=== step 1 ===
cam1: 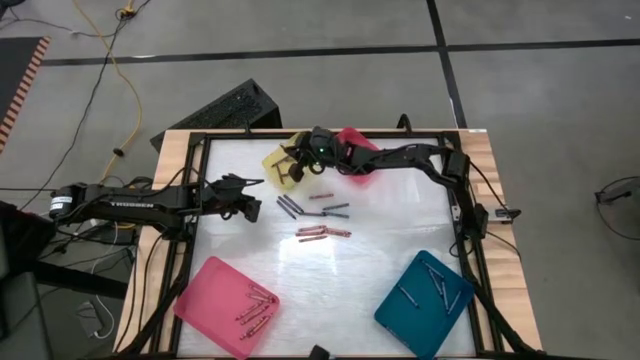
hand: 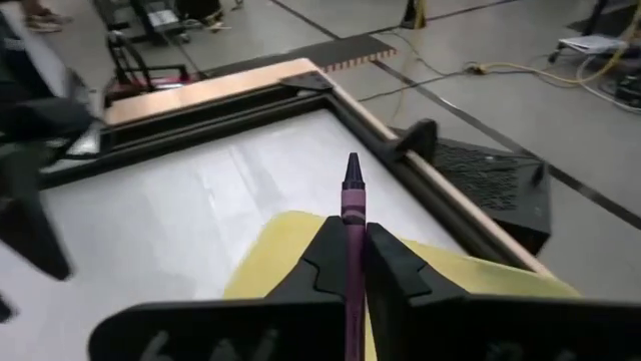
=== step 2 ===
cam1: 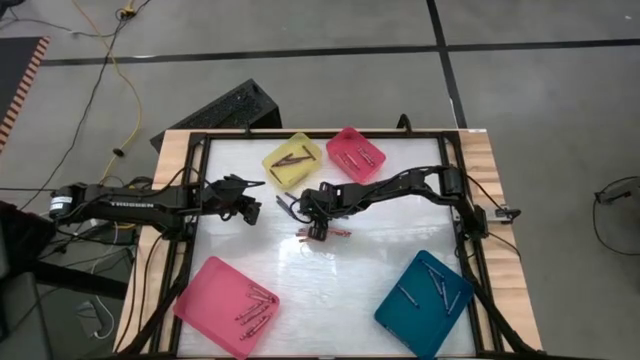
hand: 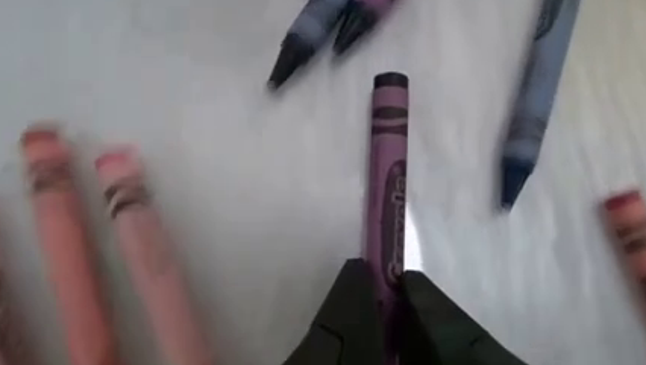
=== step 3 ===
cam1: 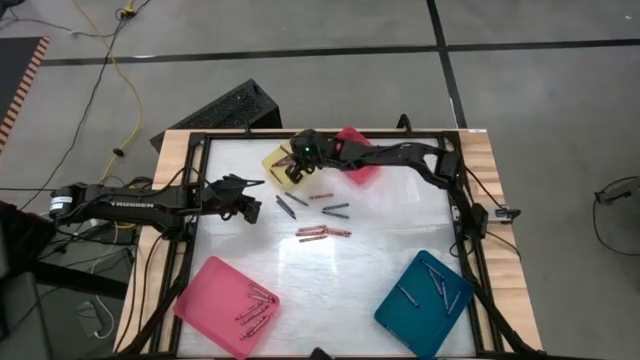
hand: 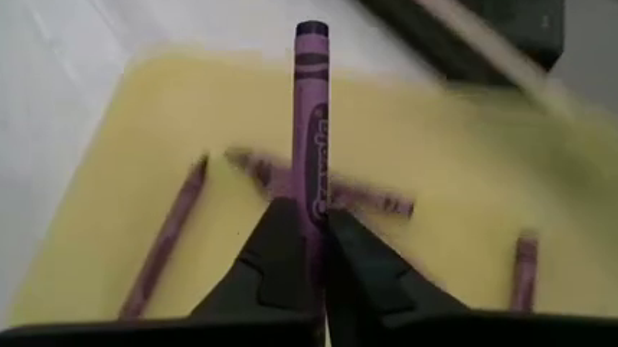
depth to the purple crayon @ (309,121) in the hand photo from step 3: 0.3 feet
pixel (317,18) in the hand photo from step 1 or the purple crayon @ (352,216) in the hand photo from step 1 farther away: pixel (317,18) in the hand photo from step 1
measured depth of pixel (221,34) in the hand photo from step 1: 10.3 feet
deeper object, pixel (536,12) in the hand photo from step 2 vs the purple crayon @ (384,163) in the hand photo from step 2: pixel (536,12) in the hand photo from step 2
